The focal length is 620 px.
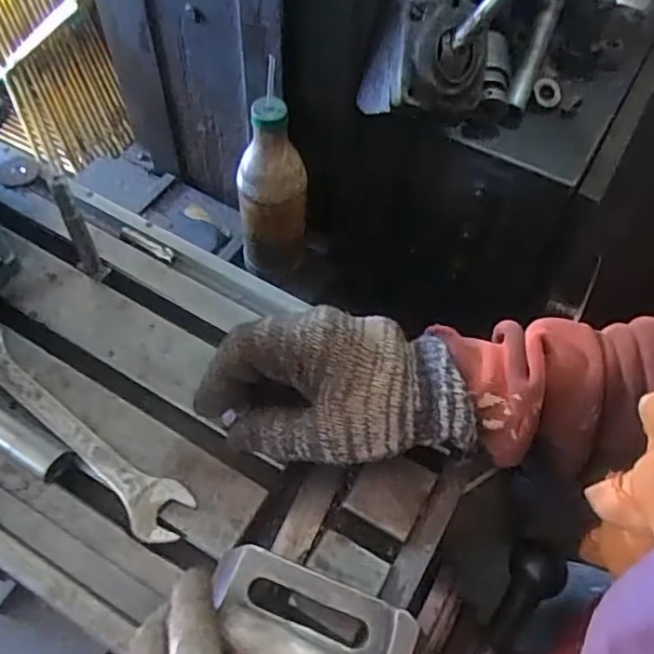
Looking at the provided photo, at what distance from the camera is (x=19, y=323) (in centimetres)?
43.3

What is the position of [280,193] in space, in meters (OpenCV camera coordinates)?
(-0.043, -0.123, 0.573)

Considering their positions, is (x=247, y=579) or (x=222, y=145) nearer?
(x=247, y=579)

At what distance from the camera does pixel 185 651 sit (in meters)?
0.287

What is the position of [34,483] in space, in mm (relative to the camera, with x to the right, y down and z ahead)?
(-178, 95, 376)

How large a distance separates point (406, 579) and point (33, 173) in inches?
16.39

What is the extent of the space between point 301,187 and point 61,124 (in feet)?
4.000

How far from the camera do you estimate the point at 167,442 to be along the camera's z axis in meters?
0.394

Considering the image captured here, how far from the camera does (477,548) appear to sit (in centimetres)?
75.6

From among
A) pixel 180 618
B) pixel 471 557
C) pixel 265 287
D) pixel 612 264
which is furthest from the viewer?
pixel 612 264

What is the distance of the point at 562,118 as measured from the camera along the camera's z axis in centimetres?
60.5

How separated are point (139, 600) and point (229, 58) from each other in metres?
0.461

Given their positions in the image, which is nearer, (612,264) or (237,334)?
(237,334)

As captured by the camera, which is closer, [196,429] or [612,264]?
[196,429]

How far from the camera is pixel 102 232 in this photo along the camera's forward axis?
478mm

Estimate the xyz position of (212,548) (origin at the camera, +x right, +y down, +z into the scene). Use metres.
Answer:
(-0.068, 0.131, 0.368)

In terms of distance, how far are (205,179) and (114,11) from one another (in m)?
0.189

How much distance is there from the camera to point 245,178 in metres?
0.569

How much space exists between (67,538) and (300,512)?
0.141 m

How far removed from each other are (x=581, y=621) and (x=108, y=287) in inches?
17.62

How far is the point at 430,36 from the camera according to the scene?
1.584 ft

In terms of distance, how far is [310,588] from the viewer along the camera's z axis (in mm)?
339

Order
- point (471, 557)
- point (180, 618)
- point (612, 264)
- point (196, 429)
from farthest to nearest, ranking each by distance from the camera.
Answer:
point (612, 264), point (471, 557), point (196, 429), point (180, 618)
